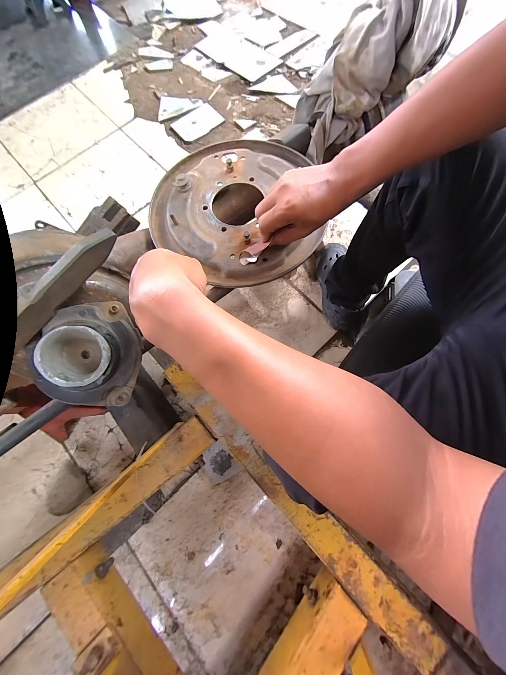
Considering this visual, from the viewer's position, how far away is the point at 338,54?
0.387m

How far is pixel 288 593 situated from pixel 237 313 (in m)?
0.701

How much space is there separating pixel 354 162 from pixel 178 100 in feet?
3.606

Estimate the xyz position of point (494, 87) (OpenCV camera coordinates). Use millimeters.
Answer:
(219, -226, 208)

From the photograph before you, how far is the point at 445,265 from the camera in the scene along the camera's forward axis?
1.165ft

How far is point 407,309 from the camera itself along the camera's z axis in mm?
469

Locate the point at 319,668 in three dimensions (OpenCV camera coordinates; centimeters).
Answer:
(10.5, 52.8, 36.6)

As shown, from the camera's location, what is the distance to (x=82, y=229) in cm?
56.4

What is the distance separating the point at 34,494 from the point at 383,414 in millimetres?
823

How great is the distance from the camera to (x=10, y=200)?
81.6 cm

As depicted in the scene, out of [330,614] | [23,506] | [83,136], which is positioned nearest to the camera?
[330,614]

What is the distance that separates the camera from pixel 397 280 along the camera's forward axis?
50.0 cm

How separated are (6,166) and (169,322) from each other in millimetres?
1265

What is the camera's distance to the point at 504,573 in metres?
0.095

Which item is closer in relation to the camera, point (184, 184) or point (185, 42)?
point (184, 184)

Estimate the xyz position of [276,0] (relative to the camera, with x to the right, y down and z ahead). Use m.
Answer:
(0.113, -1.595, 1.086)

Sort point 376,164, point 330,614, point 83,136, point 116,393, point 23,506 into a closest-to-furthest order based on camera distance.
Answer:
point 376,164
point 116,393
point 330,614
point 23,506
point 83,136

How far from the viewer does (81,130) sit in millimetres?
893

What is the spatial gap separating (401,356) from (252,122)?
1045 mm

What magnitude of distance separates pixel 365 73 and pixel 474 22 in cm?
136.5

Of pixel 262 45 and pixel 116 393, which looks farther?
pixel 262 45

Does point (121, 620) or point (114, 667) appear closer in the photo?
point (114, 667)

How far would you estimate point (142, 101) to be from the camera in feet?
3.068
